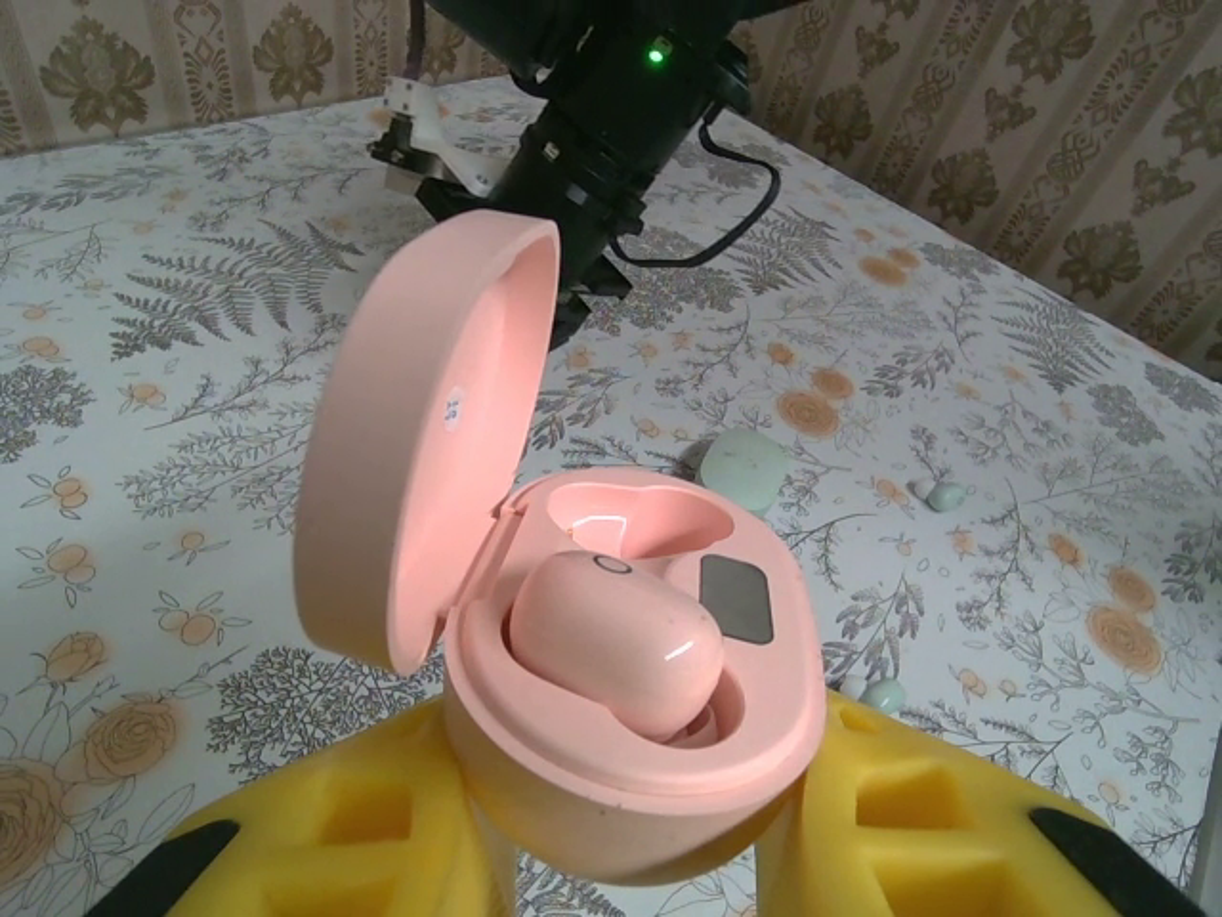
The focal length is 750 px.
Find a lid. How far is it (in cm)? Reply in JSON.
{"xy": [422, 421], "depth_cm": 6.6}
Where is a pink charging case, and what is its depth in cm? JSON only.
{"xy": [409, 457], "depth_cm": 6.6}
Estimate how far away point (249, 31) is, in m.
0.55
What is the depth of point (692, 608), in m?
0.07
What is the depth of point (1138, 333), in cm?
67.2
